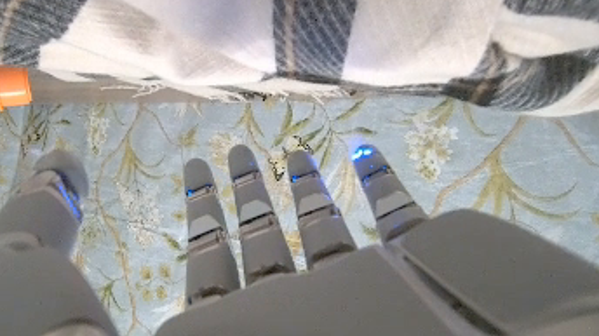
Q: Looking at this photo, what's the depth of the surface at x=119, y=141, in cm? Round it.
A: 80
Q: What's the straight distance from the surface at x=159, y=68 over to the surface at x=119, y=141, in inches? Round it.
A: 26
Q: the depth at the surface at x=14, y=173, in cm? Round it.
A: 89
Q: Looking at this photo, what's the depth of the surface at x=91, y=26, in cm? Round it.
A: 20
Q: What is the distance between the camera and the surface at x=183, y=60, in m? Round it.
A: 0.23
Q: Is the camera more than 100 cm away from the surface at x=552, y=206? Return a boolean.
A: false
